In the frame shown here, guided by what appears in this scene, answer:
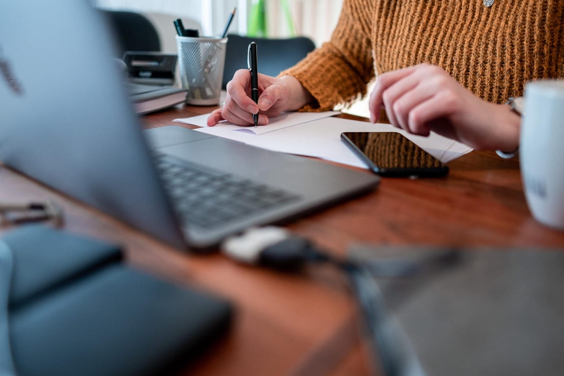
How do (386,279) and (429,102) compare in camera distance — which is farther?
(429,102)

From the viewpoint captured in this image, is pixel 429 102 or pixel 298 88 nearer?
pixel 429 102

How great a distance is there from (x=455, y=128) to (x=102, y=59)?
45cm

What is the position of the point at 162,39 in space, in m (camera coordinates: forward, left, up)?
(2.06, 0.55, 0.68)

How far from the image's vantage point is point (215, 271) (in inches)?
12.0

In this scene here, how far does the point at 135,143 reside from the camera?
0.86 ft

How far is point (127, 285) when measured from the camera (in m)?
0.25

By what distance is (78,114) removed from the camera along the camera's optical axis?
0.99 feet

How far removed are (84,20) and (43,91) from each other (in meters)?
0.10

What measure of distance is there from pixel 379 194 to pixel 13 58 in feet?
1.15

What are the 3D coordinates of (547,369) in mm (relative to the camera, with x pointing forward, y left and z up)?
(207, -120, -82)

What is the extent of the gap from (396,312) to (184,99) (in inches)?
31.6

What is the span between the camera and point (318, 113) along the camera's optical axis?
0.88 meters

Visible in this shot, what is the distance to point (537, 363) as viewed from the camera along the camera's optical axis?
210 millimetres

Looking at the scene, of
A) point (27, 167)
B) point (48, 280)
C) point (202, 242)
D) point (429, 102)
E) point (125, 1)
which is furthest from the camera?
point (125, 1)

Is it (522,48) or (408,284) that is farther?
(522,48)

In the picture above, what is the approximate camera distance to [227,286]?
0.29 metres

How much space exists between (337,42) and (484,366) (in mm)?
1008

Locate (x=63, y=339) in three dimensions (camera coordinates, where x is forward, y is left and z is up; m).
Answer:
(0.21, 0.10, -0.07)

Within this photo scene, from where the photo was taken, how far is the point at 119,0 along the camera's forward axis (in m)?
1.99

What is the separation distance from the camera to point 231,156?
52 centimetres

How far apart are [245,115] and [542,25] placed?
0.56m

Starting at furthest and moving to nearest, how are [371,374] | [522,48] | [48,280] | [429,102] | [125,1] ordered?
[125,1] → [522,48] → [429,102] → [48,280] → [371,374]
